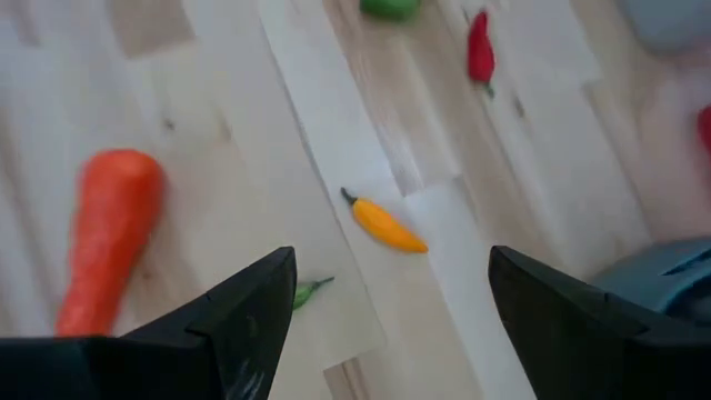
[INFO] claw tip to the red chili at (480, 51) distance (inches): 7.6
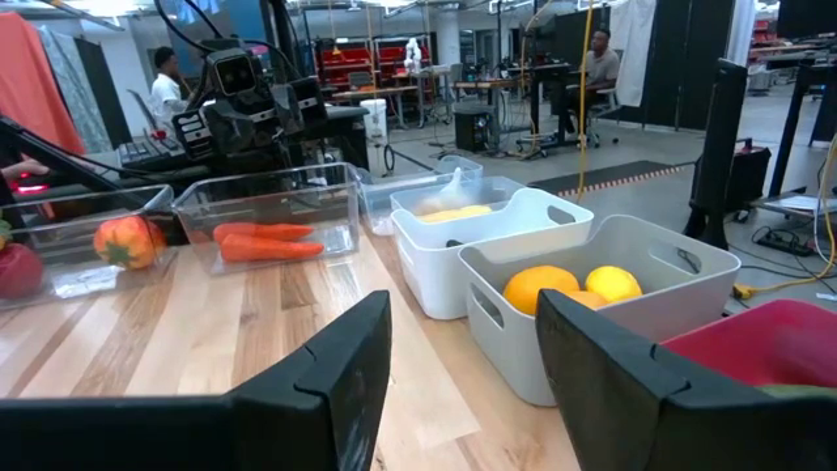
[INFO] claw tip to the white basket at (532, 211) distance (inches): 17.7
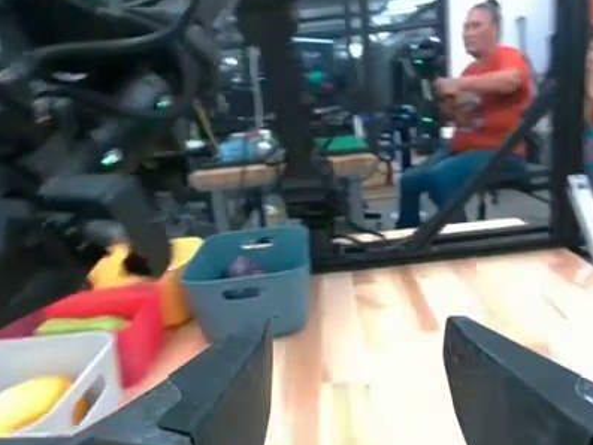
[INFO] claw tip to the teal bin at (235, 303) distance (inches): 16.6
